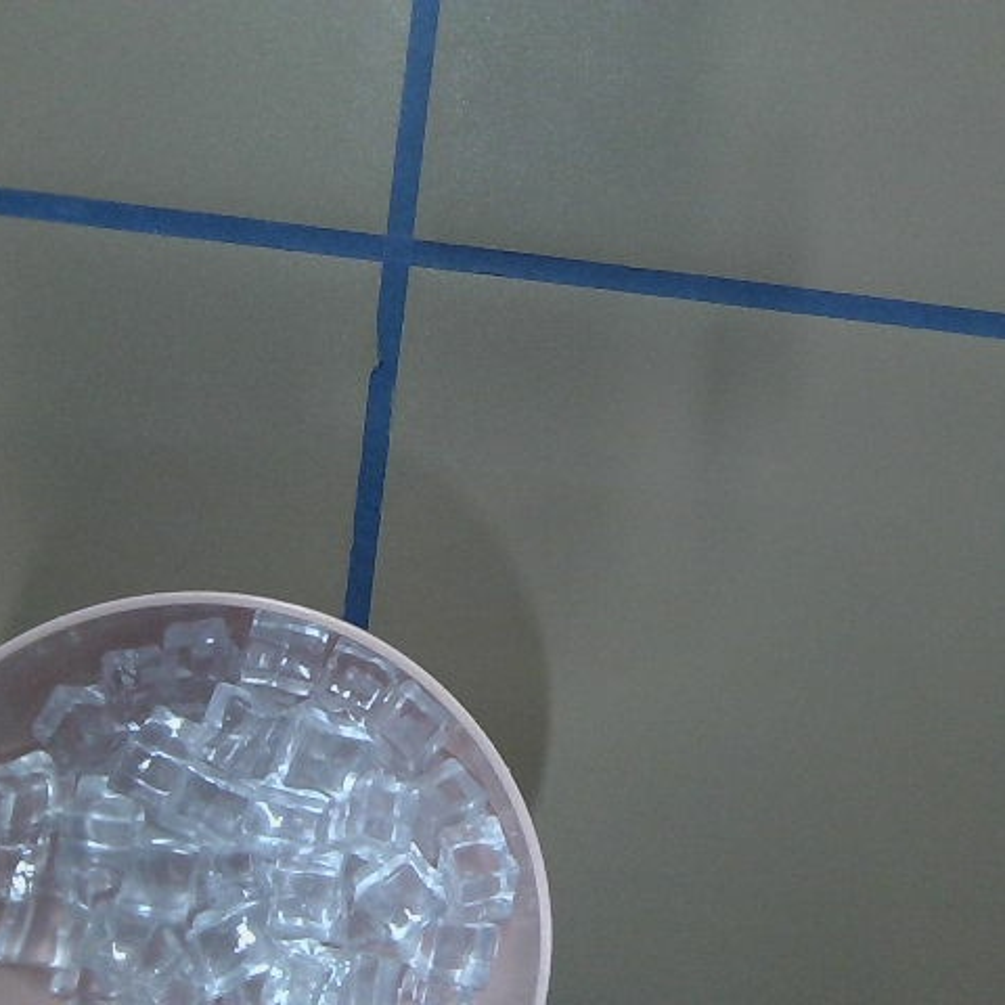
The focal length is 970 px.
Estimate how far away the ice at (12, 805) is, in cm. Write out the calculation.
Actual size ≈ 2.6 cm
Edge pixels: (12, 761), (12, 840)
Size in pixels = 840 - 761 = 79 px
Distance = focal length · actual size / size in pixels = 970 · 2.6 / 79 = 31.9 cm
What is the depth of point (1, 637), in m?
0.36
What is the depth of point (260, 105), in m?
0.36
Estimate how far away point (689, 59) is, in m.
0.37
